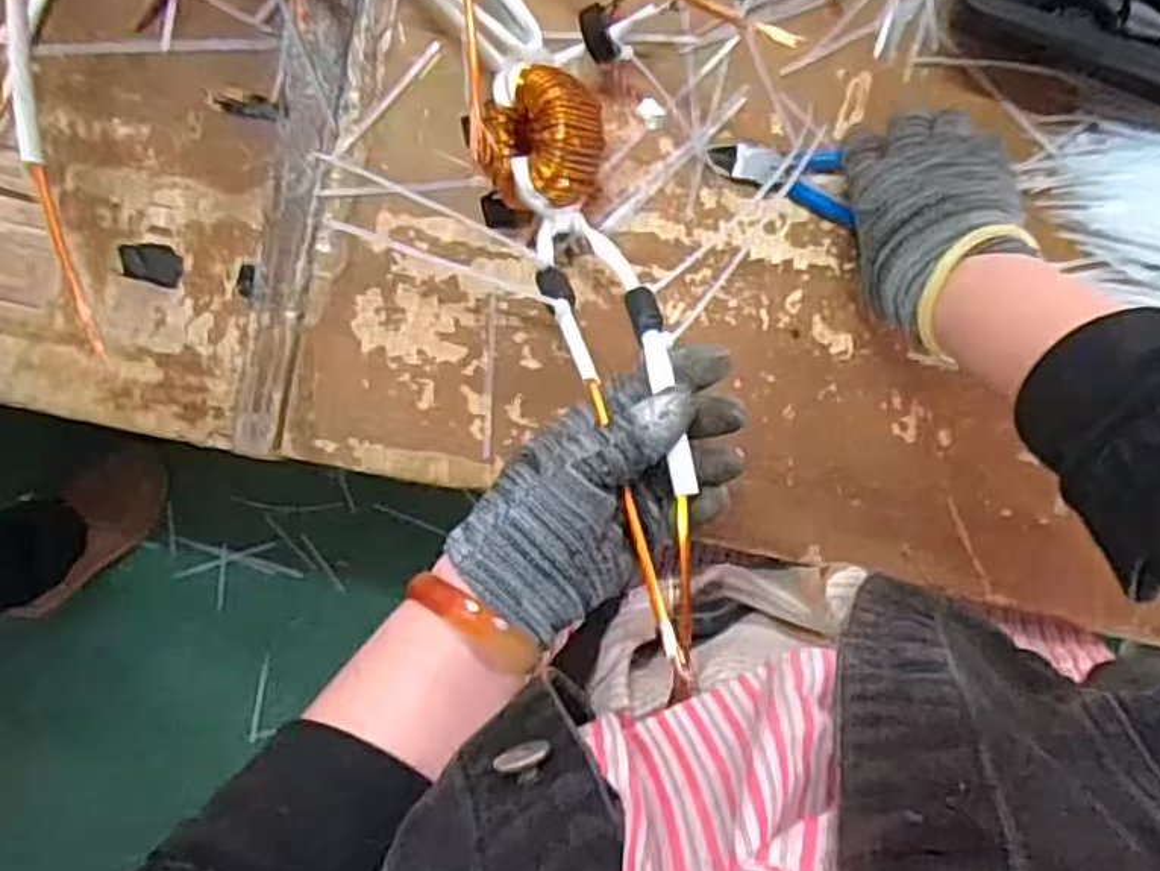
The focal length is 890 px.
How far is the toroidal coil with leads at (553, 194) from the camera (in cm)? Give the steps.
Endpoints: (514, 68), (693, 688)
Physical size ~ 30.4 cm
Size in pixels = sqrt((693 - 514)**2 + (688 - 68)**2) = 645 px
Depth = focal length * physical size / size in pixels = 890 * 30.4 / 645 = 41.9 cm
